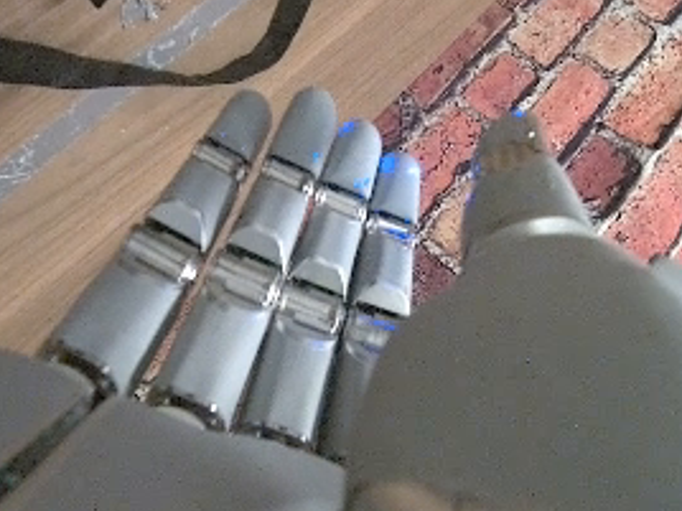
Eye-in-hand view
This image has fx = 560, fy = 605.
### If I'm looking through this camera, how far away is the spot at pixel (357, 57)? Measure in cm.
48 cm

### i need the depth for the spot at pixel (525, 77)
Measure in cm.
65 cm

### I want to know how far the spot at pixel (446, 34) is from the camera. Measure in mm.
636 mm

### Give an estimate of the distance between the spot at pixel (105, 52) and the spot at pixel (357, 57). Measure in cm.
26 cm

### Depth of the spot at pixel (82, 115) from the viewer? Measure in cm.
27 cm

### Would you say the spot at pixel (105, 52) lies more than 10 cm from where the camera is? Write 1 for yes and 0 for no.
1

